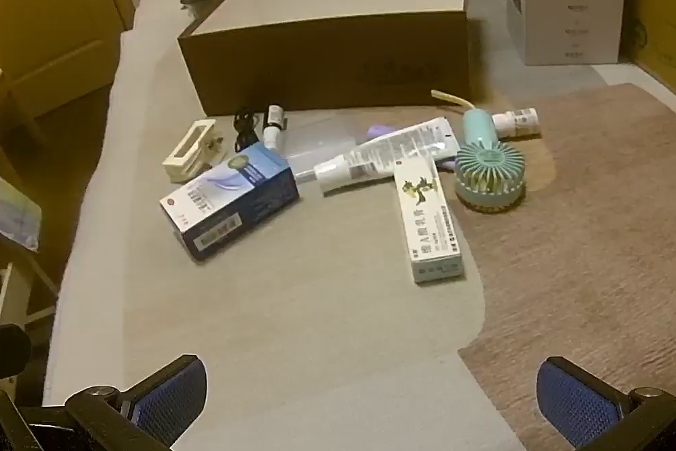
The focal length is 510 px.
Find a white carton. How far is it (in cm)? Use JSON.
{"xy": [434, 254], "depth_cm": 38.7}
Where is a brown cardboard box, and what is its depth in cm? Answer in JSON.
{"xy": [344, 33], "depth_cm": 52.1}
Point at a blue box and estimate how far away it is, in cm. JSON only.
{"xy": [249, 187], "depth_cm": 45.3}
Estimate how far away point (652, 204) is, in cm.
42.1
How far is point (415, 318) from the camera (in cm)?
38.1
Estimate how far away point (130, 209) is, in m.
0.531
